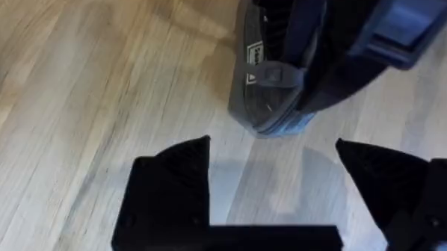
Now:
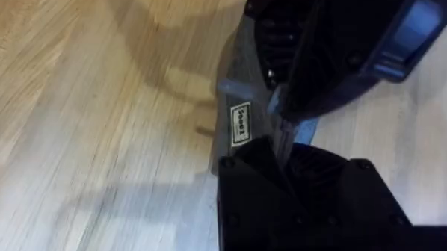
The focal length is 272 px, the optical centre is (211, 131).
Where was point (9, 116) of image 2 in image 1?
[28, 39]
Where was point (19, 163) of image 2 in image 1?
[37, 84]
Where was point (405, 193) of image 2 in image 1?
[420, 137]
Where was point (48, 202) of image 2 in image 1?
[64, 122]
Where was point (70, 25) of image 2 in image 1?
out of view
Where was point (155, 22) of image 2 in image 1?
out of view
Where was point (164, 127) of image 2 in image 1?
[176, 57]
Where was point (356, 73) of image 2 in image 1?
on the gripper
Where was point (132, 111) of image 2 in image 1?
[145, 40]
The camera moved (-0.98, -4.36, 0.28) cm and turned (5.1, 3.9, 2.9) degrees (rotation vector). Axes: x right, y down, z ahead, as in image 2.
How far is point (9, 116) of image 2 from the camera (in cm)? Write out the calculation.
Same point in image 1: (28, 39)
Lens distortion: small
Corrected for the turn = (28, 39) rotated by (-5.1, -3.9, -2.9) degrees = (1, 71)
Disparity in y = 71 − 116 = -45 px
Pixels from centre = 71 − 131 = -60 px
Depth = (focal length × move down − pixels from centre × move ahead) / disparity = (272 × (-4.36) − (-60) × 0.28) / (-45) = (-1185.92 − (-16.8)) / (-45) = -1169.12 / (-45) = 26.0 cm
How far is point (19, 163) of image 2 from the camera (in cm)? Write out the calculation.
Same point in image 1: (37, 84)
Lens distortion: small
Corrected for the turn = (37, 84) rotated by (-5.1, -3.9, -2.9) degrees = (10, 117)
Disparity in y = 117 − 163 = -46 px
Pixels from centre = 117 − 131 = -14 px
Depth = (focal length × move down − pixels from centre × move ahead) / disparity = (272 × (-4.36) − (-14) × 0.28) / (-46) = (-1185.92 − (-3.92)) / (-46) = -1182 / (-46) = 25.7 cm
